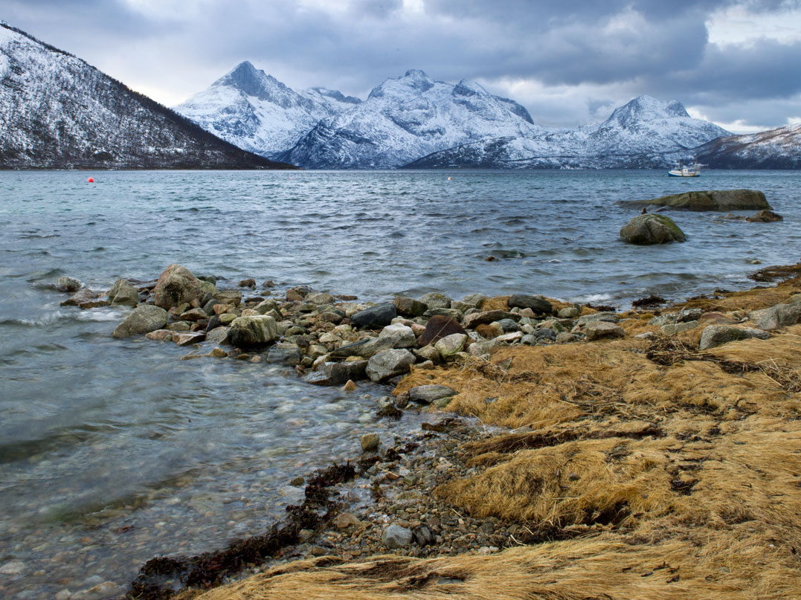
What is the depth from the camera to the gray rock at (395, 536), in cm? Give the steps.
Opposite edges: (381, 536), (412, 536)
True size across the line of sight ≈ 23.5 cm
Size in the image = 412 - 381 = 31 px
Focal length ≈ 540 px
Distance from the camera = focal length · true size / size in the image = 540 · 23.5 / 31 = 409.4 cm
